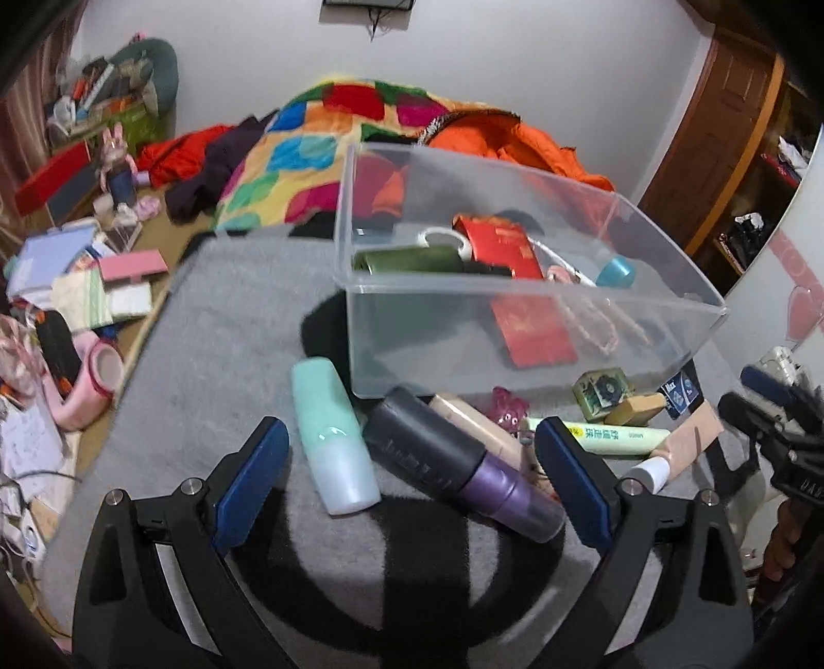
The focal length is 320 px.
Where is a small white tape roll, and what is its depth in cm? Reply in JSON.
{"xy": [436, 233], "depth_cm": 20.8}
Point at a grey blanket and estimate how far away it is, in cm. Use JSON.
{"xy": [407, 579], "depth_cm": 9.0}
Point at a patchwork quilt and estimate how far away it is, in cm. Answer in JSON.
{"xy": [287, 179], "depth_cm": 44.1}
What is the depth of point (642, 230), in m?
0.218
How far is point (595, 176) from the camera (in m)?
0.501
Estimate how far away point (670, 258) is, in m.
0.192
